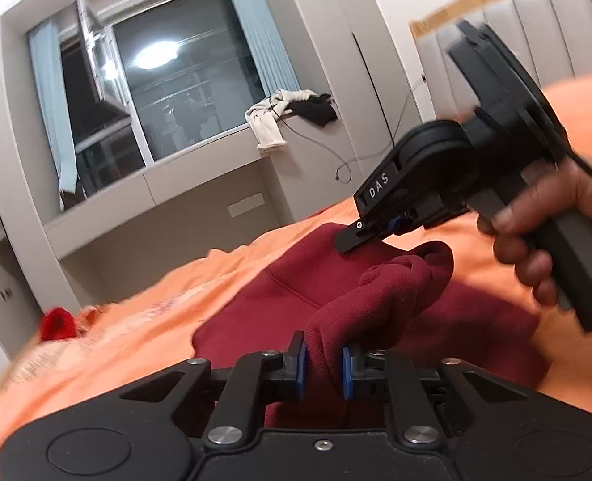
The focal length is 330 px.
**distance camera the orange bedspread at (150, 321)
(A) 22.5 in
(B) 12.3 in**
(A) 22.5 in

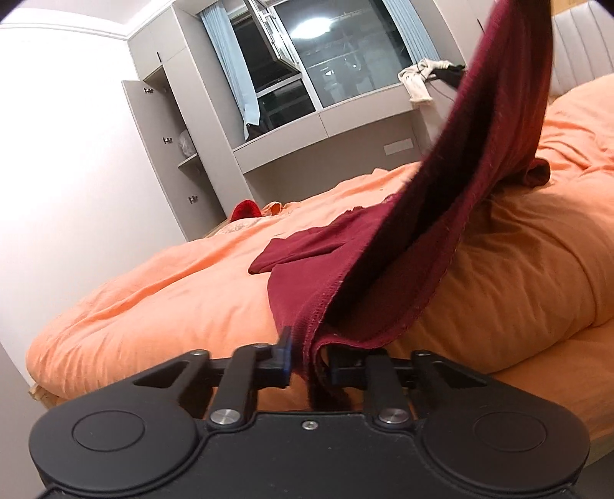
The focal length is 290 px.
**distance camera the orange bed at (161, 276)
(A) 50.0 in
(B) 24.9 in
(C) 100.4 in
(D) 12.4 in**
(B) 24.9 in

